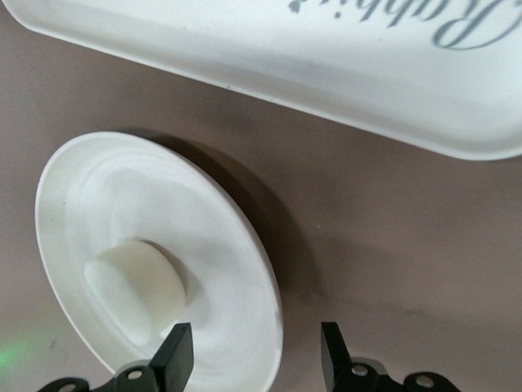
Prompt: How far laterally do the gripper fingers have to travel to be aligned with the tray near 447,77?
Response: 3.0 in right, roughly.

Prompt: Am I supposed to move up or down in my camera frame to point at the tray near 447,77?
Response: Head up to aim at the tray near 447,77.

